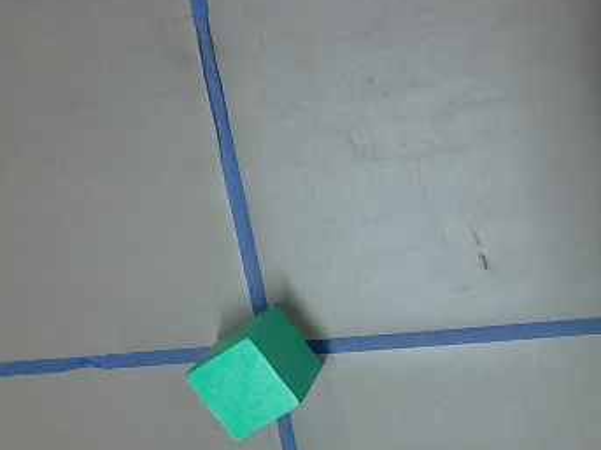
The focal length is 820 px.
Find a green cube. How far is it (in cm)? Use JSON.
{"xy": [260, 370], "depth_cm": 44.6}
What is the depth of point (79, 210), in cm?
49.1
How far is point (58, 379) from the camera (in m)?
0.532
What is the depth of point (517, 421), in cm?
49.2
